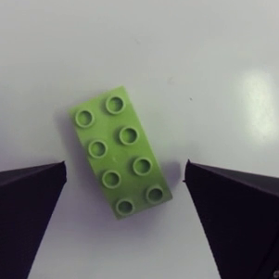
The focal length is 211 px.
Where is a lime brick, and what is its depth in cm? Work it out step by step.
Location: (120, 151)
Edges: (94, 97), (144, 209)
Span in the image = √((144 − 94)² + (209 − 97)²) = 123 px
Real span ≈ 6.1 cm
Depth = focal length × real span ÷ span in the image = 211 × 6.1 ÷ 123 = 10.5 cm
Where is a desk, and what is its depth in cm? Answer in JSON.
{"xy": [235, 36], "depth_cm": 12.0}
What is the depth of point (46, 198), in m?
0.089
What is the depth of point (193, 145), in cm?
11.8
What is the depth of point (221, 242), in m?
0.069
